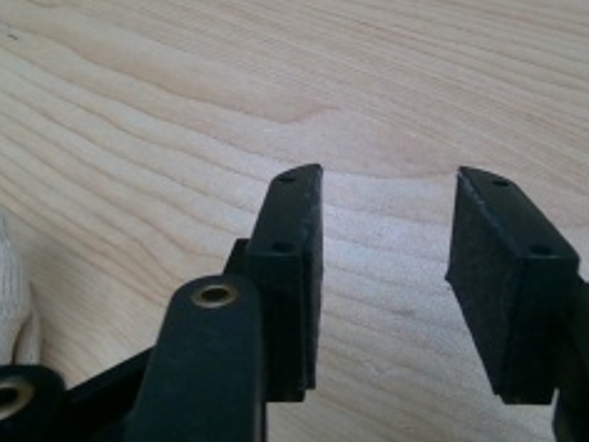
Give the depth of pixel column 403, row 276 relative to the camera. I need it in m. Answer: Around 0.148 m.
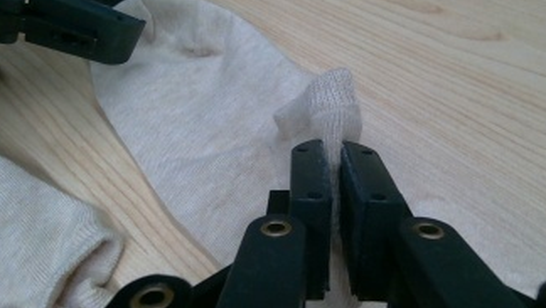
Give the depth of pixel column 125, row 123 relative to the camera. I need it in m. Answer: Around 0.169 m.
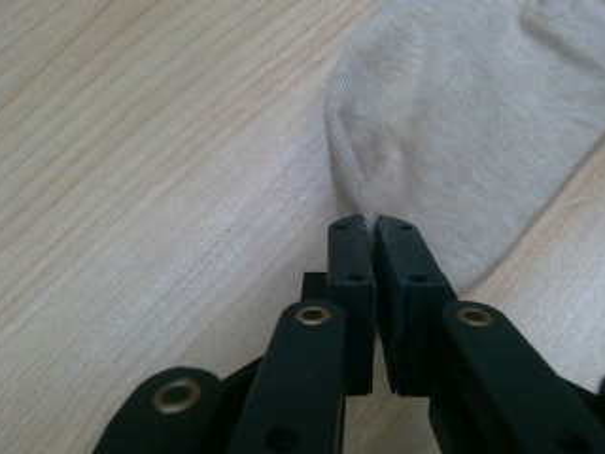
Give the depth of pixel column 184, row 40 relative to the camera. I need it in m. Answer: Around 0.146 m.
